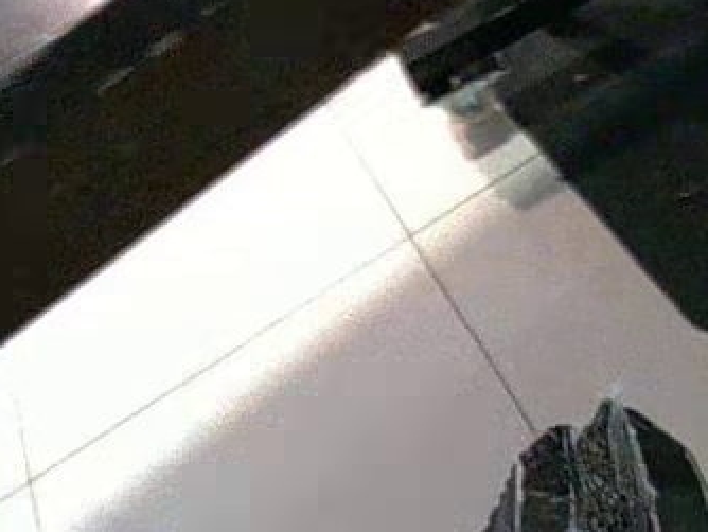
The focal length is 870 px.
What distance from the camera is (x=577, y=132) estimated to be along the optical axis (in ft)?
3.347

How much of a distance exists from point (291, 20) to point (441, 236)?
0.795 metres

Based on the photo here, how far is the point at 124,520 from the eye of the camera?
1.000 m

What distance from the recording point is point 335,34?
0.253 m

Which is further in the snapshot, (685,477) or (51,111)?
(51,111)

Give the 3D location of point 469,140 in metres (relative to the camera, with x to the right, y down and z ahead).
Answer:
(0.147, -0.158, 1.085)

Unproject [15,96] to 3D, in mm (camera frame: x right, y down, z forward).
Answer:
(-78, -39, 212)

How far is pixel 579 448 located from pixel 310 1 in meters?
0.174

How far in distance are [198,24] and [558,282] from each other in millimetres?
752

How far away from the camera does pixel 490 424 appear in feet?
2.852

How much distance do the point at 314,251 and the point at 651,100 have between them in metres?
0.450

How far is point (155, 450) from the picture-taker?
1.034 m

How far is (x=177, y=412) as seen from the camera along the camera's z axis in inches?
41.33

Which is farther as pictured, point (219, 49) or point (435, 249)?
point (435, 249)

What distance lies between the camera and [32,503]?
1069mm

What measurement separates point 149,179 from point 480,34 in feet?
2.625

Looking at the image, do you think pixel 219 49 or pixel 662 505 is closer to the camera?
pixel 662 505

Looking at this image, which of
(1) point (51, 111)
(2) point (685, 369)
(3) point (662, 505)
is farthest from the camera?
(2) point (685, 369)

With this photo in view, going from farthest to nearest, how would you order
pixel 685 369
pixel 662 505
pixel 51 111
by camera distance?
pixel 685 369 → pixel 51 111 → pixel 662 505

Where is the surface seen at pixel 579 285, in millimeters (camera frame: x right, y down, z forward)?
(244, 20, 910)

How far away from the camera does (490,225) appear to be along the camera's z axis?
1.002 meters

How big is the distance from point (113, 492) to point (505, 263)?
52.3 cm

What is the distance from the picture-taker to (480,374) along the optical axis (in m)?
0.906
